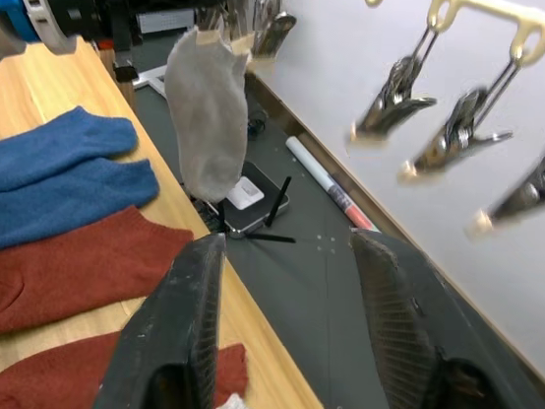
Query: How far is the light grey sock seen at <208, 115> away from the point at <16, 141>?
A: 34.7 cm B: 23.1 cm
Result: B
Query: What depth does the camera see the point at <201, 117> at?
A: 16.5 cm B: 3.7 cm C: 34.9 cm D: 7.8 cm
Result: C
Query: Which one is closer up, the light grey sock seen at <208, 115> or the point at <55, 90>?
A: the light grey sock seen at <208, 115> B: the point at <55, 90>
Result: A
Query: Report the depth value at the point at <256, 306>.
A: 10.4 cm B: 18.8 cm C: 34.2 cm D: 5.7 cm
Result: C
